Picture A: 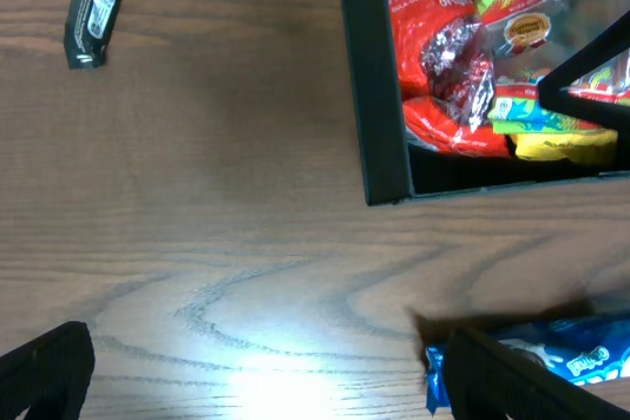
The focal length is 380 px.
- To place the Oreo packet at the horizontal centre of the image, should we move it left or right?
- right
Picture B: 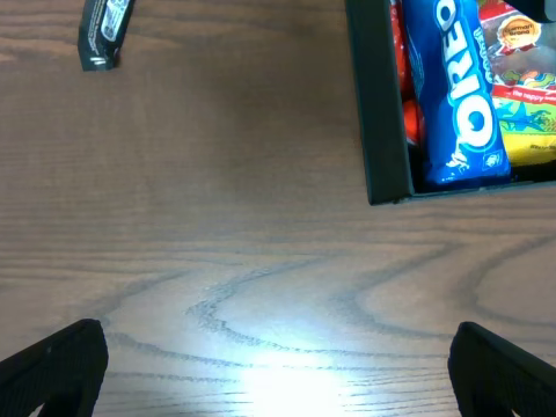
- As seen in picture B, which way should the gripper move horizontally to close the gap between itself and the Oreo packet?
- right
